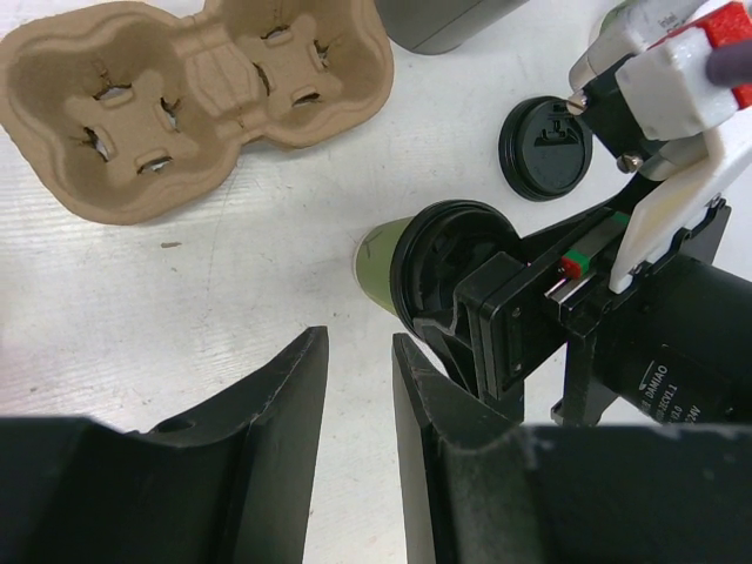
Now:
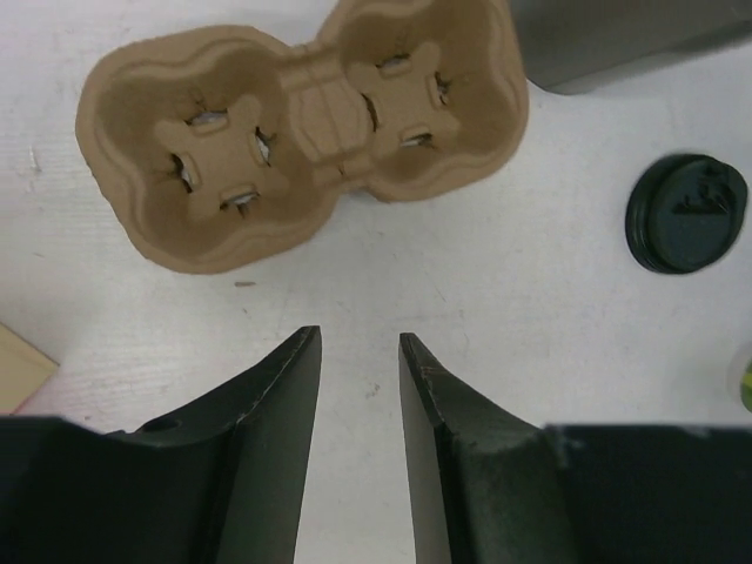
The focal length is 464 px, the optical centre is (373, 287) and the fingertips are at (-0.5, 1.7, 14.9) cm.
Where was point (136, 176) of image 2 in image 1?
[54, 139]
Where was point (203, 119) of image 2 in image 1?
[110, 94]
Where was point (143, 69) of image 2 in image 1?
[47, 43]
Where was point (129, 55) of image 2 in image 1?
[32, 31]
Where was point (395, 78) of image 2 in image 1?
[279, 47]
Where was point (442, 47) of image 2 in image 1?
[316, 18]
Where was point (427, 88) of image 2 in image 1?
[308, 54]
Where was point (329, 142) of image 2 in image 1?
[226, 98]
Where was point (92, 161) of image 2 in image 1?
[9, 126]
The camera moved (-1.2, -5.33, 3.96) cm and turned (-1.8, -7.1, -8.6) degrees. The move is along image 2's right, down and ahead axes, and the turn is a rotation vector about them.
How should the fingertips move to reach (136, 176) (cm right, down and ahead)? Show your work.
Same point in image 1: (54, 139)
Lens distortion: small
Corrected for the turn = (54, 139) rotated by (1.8, 7.1, 8.6) degrees = (154, 94)
Parallax in y = 94 − 176 = -82 px
Pixels from centre = 94 − 287 = -193 px
Depth = (focal length × move down − pixels from centre × move ahead) / parallax = (464 × (-5.33) − (-193) × 3.96) / (-82) = (-2473.12 − (-764.28)) / (-82) = -1708.84 / (-82) = 20.8 cm
Right of the camera ≈ -10.7 cm
Down from the camera ≈ -5.1 cm
Offset = (right, down, depth) − fingertips = (-10.7, -5.1, 20.8) − (-0.5, 1.7, 14.9) = (-10.2, -6.8, 5.9) cm
If I closed now, would that point be between the fingertips? no
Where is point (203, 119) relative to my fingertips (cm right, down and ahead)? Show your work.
Same point in image 1: (110, 94)
Lens distortion: small
Corrected for the turn = (110, 94) rotated by (1.8, 7.1, 8.6) degrees = (209, 56)
Parallax in y = 56 − 119 = -63 px
Pixels from centre = 56 − 287 = -231 px
Depth = (focal length × move down − pixels from centre × move ahead) / parallax = (464 × (-5.33) − (-231) × 3.96) / (-63) = (-2473.12 − (-914.76)) / (-63) = -1558.36 / (-63) = 24.7 cm
Right of the camera ≈ -9.2 cm
Down from the camera ≈ -9.1 cm
Offset = (right, down, depth) − fingertips = (-9.2, -9.1, 24.7) − (-0.5, 1.7, 14.9) = (-8.7, -10.8, 9.8) cm
If I closed now, would that point be between the fingertips? no
